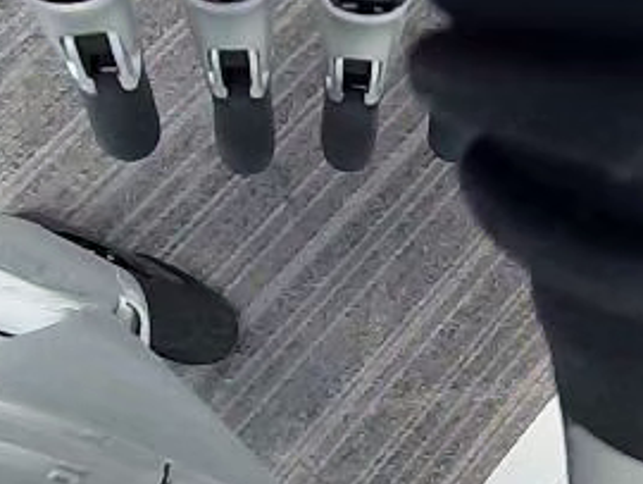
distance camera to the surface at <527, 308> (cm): 63.4
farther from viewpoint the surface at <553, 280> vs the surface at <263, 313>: surface at <263, 313>
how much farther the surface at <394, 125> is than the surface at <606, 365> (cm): 54.4
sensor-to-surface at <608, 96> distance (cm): 5.7
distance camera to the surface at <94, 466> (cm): 11.2
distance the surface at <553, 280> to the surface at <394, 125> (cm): 55.7
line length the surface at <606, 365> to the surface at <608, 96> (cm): 2.7
